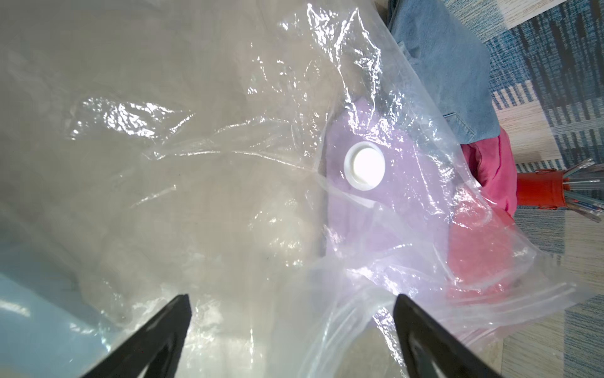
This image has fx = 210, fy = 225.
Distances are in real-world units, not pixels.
distance the spot at (540, 241) to the spot at (203, 279): 99.3 cm
the spot at (448, 342) z distance from camera: 7.1 cm
camera depth of the spot at (231, 101): 22.3 cm
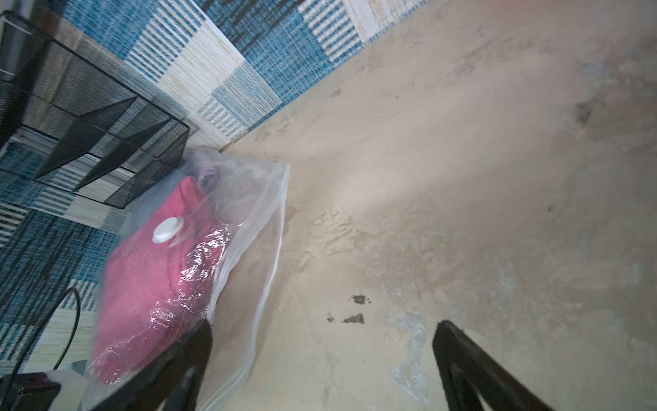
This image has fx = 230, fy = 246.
distance the spot at (53, 394) to the spot at (419, 331): 29.1 cm
the spot at (337, 300) z distance from camera: 24.4 cm
camera depth of the spot at (53, 394): 17.9 cm
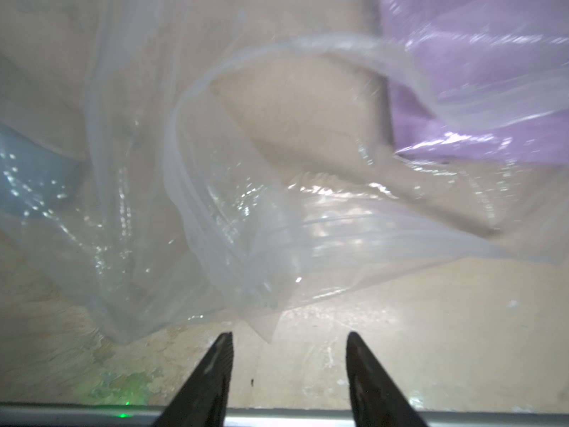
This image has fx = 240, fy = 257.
distance the spot at (315, 296) to the spot at (73, 226): 15.6 cm
the spot at (39, 211) z distance from camera: 14.7 cm
camera depth of the spot at (315, 296): 16.7 cm
